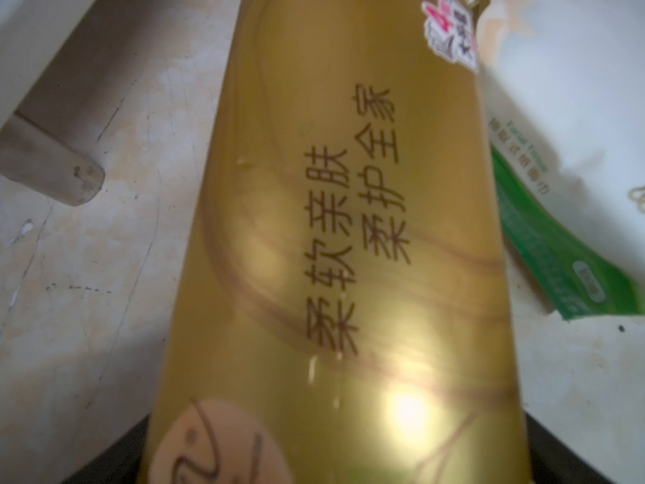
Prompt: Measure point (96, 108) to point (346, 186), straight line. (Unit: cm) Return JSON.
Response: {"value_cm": 18.1}

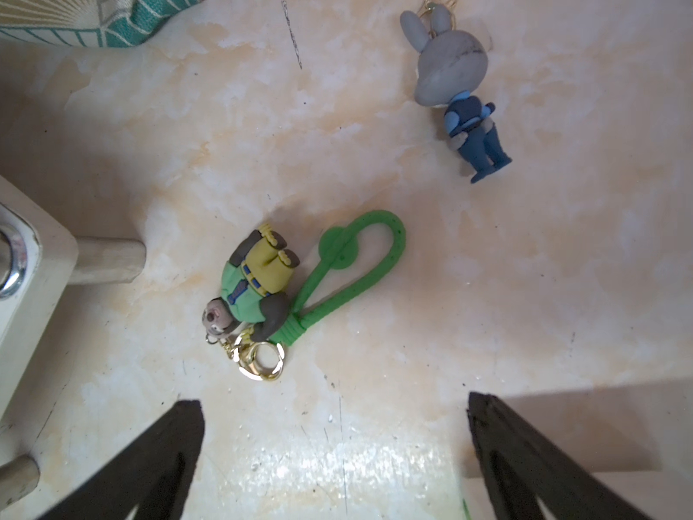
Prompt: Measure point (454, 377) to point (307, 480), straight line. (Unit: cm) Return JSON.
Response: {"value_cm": 9.8}

